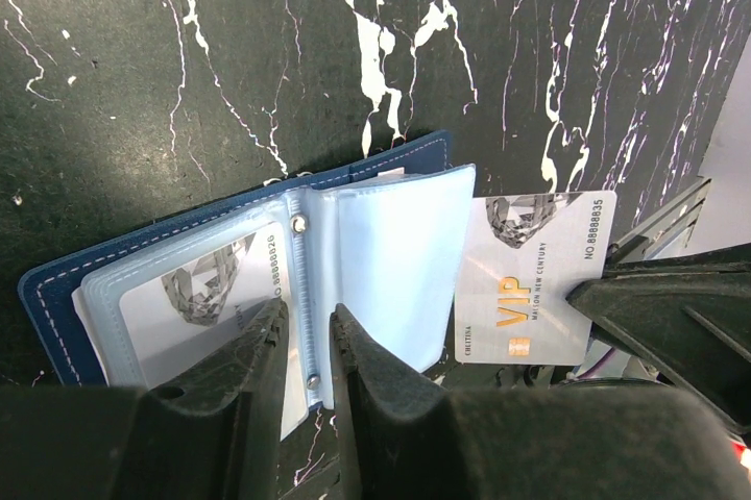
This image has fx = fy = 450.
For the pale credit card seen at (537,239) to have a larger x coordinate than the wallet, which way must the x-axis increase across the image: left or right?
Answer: Right
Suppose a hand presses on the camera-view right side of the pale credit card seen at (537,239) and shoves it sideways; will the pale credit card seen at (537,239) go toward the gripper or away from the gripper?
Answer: Toward the gripper
